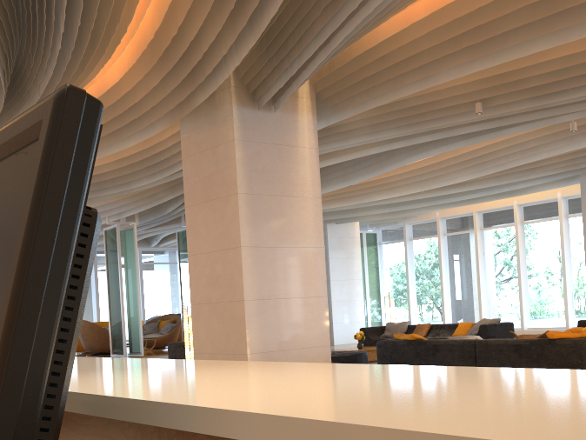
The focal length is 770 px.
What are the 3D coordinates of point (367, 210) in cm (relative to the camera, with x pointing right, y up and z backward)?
(197, 26, -2043)

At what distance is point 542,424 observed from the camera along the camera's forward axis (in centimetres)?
38

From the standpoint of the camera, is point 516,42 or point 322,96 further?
point 322,96

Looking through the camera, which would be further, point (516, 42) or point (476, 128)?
point (476, 128)

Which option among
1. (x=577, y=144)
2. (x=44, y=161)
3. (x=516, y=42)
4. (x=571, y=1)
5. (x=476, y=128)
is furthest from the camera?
(x=577, y=144)

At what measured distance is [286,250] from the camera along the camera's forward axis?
9.45m

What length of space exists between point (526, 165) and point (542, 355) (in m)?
7.56

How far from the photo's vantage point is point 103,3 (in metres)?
7.41

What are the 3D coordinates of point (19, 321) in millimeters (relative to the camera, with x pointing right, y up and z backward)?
(-174, -65, -505)

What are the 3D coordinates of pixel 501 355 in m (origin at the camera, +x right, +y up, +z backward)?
(2.54, -1.64, -9.13)

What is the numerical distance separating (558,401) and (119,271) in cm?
1882

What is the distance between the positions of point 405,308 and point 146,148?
12663 mm

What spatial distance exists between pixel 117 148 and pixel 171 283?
661 inches

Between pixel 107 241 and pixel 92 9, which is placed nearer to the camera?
pixel 92 9

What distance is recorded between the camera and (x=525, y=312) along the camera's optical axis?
775 inches

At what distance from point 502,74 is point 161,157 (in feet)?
19.2

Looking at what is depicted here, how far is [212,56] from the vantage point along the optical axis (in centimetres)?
807

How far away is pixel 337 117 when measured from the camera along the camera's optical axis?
10157 mm

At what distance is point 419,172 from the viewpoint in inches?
630

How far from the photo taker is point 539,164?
15.2m

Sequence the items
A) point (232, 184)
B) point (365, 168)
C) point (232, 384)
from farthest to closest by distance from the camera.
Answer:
1. point (365, 168)
2. point (232, 184)
3. point (232, 384)

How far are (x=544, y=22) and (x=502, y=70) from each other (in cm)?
206

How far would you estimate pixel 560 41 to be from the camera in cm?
744
